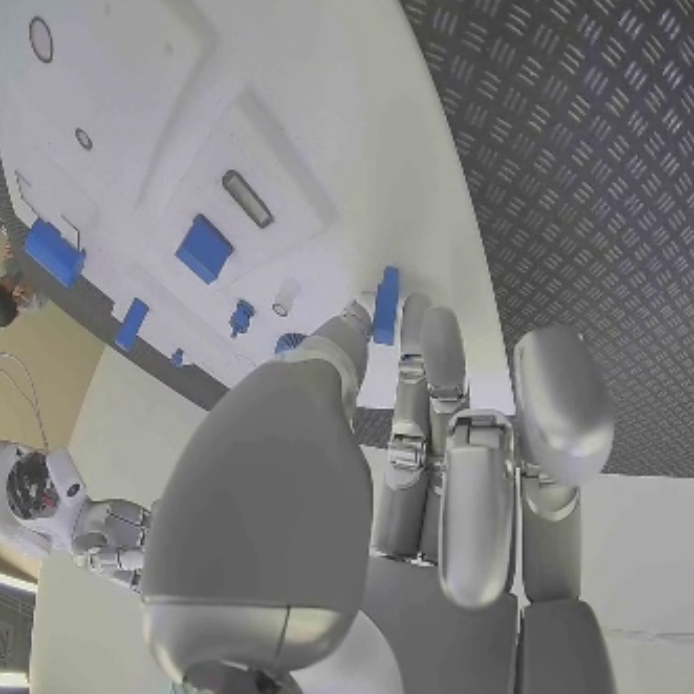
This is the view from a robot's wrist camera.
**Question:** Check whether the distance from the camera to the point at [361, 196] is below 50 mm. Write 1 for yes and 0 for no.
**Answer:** 0

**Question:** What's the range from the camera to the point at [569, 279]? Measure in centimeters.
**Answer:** I'd estimate 9.5 cm.

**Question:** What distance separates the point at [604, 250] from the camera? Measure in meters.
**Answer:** I'd say 0.078 m.

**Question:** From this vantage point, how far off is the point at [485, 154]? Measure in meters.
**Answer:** Close to 0.079 m.

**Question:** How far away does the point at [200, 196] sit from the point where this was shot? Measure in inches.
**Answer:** Looks like 4.5 in.

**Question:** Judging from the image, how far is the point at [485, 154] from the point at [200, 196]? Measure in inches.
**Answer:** Looks like 4.6 in.

